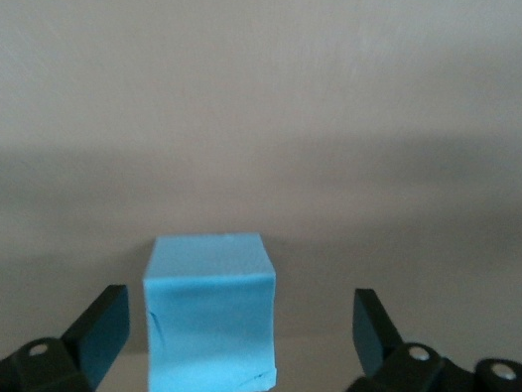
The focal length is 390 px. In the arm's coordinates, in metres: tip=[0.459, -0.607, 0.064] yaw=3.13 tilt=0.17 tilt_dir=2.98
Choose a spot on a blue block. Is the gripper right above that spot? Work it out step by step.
Blue block: pixel (208, 283)
Where the gripper would land: (241, 307)
Error right in the picture ≈ -0.013 m
Error up in the picture ≈ 0.013 m
Picture right, in the arm's axes = (cos(yaw), sin(yaw)) = (cos(3.13), sin(3.13)) = (-1.000, 0.012)
Picture up, in the arm's axes = (-sin(yaw), cos(yaw)) = (-0.012, -1.000)
Move = error right × picture right + error up × picture up = -0.013 × (-1.000, 0.012) + 0.013 × (-0.012, -1.000) = (0.013, -0.013) m
Goal = tip + move = (0.459, -0.607) + (0.013, -0.013) = (0.472, -0.620) m
Distance to move = √(0.013² + (-0.013)²) = 0.018 m
Lined up (within 0.02 m)? 0.018 < 0.02, so yes
